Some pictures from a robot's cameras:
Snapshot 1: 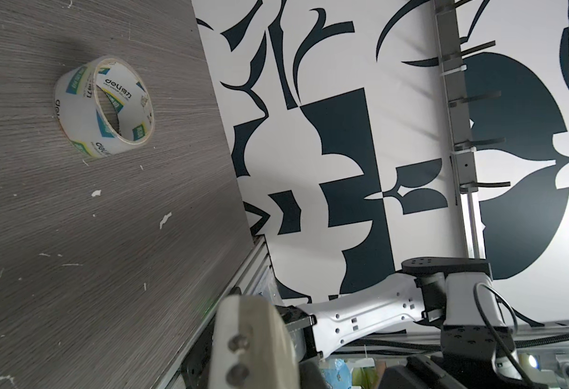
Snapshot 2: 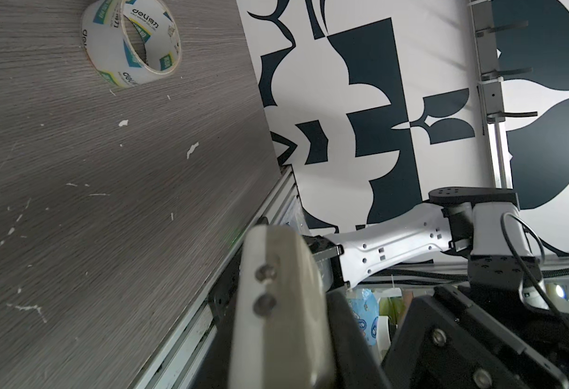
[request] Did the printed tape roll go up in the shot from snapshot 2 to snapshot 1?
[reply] no
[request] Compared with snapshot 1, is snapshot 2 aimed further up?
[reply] no
